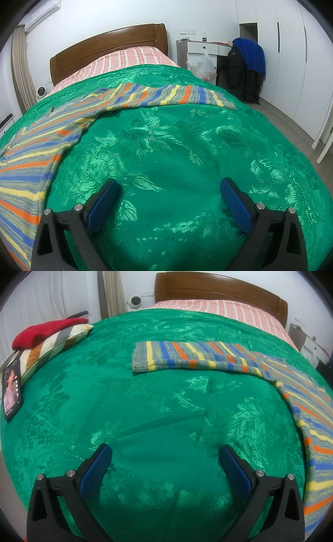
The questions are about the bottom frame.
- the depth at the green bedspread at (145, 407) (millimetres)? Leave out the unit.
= 118
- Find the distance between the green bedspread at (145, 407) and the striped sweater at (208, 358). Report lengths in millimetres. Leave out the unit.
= 123
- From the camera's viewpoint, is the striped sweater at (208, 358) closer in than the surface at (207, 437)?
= no
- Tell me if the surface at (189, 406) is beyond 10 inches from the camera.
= no
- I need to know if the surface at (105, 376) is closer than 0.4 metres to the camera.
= yes
